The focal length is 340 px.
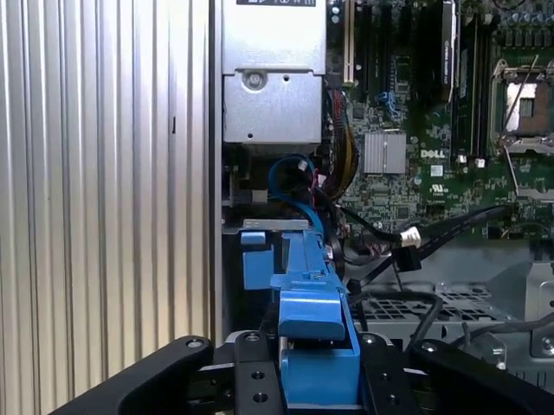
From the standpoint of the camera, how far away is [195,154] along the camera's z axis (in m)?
0.384

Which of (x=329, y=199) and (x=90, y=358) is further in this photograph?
(x=90, y=358)

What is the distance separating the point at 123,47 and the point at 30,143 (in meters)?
0.150

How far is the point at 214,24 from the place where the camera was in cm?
21.0

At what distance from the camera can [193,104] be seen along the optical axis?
0.381m

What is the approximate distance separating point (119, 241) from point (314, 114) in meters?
0.283

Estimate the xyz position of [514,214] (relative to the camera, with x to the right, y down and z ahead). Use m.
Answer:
(0.255, 0.004, 0.365)

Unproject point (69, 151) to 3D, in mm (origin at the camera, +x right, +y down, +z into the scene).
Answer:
(-234, -67, 381)

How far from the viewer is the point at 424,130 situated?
0.362 metres

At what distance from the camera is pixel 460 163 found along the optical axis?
1.196ft

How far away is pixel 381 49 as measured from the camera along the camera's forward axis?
1.162 feet

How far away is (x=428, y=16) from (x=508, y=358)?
0.320 m

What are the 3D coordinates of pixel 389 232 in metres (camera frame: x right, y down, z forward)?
(0.120, 0.023, 0.369)

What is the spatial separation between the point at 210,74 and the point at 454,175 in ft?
0.924

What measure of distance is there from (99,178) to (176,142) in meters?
0.096

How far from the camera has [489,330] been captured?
0.262m

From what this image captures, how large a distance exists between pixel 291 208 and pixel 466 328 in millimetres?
162

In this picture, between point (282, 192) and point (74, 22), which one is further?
point (74, 22)

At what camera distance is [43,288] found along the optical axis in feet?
1.277

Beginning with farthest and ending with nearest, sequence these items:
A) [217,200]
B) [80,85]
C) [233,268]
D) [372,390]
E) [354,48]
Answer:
[80,85] → [354,48] → [233,268] → [217,200] → [372,390]

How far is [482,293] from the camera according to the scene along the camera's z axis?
37.8 centimetres

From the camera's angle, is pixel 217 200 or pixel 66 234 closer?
pixel 217 200

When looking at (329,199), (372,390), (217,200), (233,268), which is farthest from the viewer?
(329,199)
